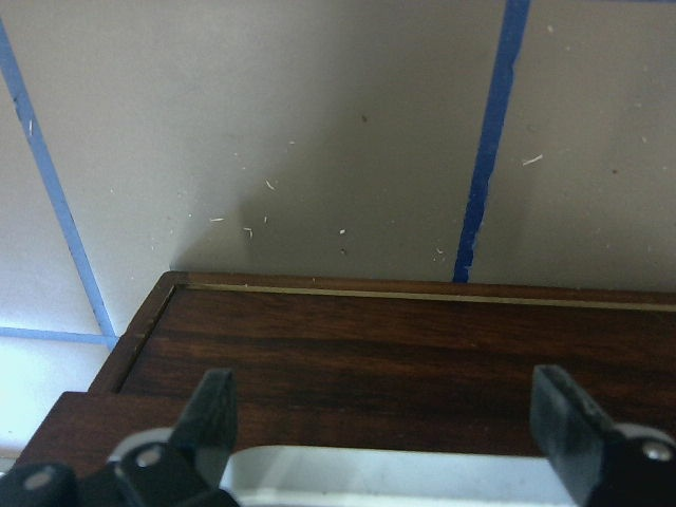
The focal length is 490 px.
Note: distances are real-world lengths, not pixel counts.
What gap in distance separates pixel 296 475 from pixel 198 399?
85 millimetres

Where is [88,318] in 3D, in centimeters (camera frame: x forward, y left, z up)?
(34.6, 18.1, -4.6)

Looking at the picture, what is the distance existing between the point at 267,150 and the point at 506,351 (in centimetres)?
16.0

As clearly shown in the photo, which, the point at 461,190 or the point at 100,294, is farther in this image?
the point at 100,294

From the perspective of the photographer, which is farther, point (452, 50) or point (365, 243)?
point (365, 243)

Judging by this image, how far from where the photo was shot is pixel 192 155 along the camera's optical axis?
26.2 cm

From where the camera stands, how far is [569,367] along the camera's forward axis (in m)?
0.24

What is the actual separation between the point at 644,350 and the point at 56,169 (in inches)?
13.02

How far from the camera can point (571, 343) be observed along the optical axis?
257 mm

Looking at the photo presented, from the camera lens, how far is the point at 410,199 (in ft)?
0.87

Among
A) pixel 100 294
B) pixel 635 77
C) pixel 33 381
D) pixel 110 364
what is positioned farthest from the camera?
pixel 33 381

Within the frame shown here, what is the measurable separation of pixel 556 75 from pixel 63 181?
26.4 cm

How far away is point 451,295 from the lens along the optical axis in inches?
11.21

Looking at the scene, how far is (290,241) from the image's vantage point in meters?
0.29

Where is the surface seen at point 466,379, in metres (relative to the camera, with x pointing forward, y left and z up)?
(0.238, -0.058, -0.061)

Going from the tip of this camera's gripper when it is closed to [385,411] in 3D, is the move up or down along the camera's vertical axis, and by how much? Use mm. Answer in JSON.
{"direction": "down", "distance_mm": 33}

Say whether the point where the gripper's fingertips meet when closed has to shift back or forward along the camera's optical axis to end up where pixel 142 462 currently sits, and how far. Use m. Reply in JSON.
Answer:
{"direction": "back", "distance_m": 0.064}

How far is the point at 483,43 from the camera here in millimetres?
216

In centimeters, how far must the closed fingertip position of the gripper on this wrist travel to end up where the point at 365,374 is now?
8.4

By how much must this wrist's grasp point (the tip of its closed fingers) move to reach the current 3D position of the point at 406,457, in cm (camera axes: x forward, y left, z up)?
(3.7, -1.2, -4.3)

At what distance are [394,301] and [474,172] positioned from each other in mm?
85

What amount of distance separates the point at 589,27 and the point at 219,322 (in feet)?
0.74

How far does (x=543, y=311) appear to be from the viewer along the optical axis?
0.28m

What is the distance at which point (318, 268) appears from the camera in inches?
11.77

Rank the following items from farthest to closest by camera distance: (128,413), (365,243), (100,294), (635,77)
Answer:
(100,294) > (365,243) > (635,77) > (128,413)

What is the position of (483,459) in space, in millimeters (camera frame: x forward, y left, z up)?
(191, -53, -80)
